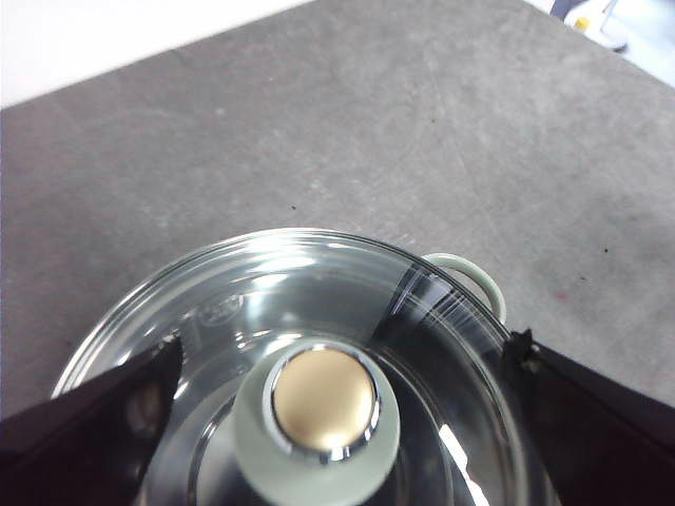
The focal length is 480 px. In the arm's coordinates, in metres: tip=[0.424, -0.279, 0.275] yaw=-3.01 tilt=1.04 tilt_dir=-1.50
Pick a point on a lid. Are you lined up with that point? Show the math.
Lid: at (341, 384)
Spot straight below the gripper: (327, 430)
Gap right in the image: about 0.005 m
Gap up in the image: about 0.017 m
Image right, in the arm's axes = (cos(yaw), sin(yaw)) = (cos(-3.01), sin(-3.01)) = (-0.991, -0.131)
Image up, in the arm's axes = (-sin(yaw), cos(yaw)) = (0.131, -0.991)
Move = gap right * image right + gap up * image up = 0.005 * (-0.991, -0.131) + 0.017 * (0.131, -0.991) = (-0.003, -0.018) m
Goal = tip + move = (0.424, -0.279) + (-0.003, -0.018) = (0.421, -0.297) m
Distance to move = sqrt((-0.003)^2 + (-0.018)^2) = 0.018 m
Lined up (within 0.02 m)? 0.018 < 0.02, so yes
